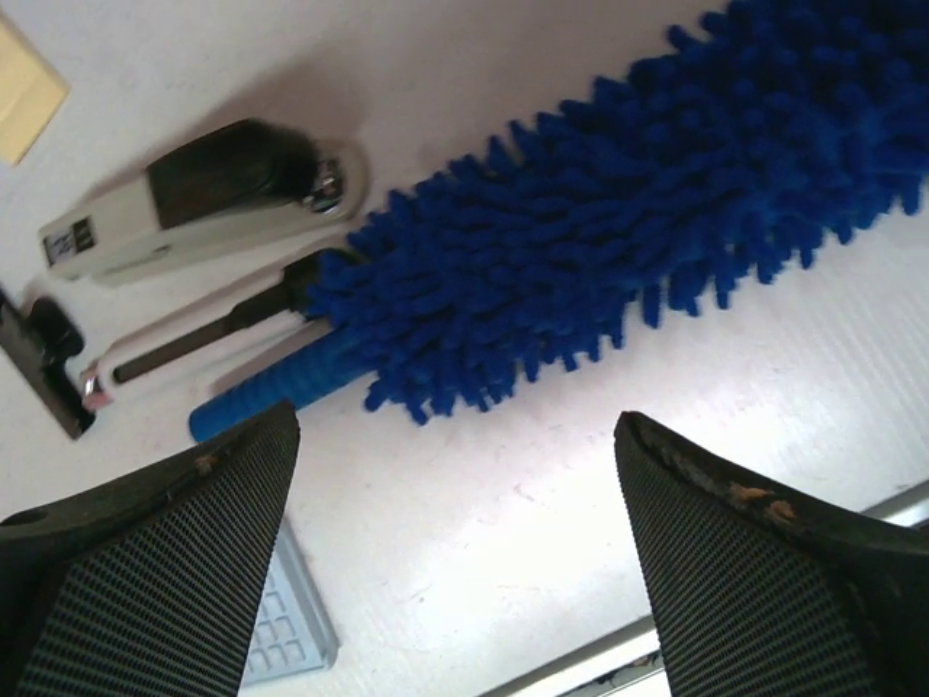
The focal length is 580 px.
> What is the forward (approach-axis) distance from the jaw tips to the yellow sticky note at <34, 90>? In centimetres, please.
19.7 centimetres
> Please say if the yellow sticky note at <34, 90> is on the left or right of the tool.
left
